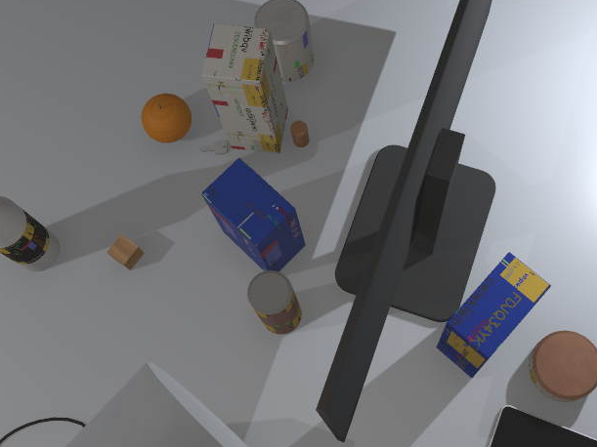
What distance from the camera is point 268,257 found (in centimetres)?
101.2

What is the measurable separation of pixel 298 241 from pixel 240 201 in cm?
12.9

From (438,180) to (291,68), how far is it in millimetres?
394

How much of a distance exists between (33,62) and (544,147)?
2.489ft

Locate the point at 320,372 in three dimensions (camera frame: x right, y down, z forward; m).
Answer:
(0.029, 0.192, 1.049)

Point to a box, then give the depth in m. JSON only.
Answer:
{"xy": [246, 87], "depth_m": 0.966}

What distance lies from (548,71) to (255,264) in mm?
500

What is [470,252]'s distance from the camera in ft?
3.511

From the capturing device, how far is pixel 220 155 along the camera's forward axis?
1157 mm

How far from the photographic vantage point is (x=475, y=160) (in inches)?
44.11

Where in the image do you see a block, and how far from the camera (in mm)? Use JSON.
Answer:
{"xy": [125, 252], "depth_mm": 1091}

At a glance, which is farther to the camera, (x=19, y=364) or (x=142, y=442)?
(x=19, y=364)

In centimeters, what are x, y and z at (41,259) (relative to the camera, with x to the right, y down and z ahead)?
(-34.1, 4.7, 109.4)

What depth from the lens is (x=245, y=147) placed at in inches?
45.17

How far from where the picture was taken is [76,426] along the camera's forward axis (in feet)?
3.462

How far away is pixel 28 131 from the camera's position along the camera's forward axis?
1.196 metres

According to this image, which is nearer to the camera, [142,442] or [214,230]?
[142,442]

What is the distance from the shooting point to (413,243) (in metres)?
1.081
